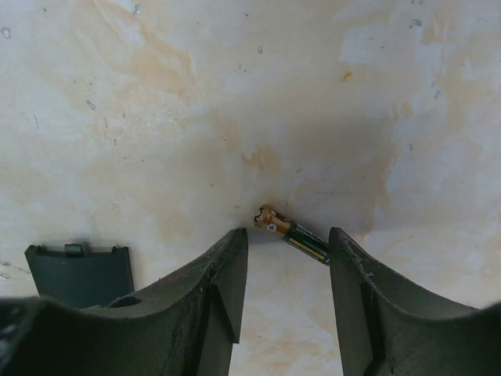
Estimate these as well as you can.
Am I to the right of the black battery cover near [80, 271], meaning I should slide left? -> yes
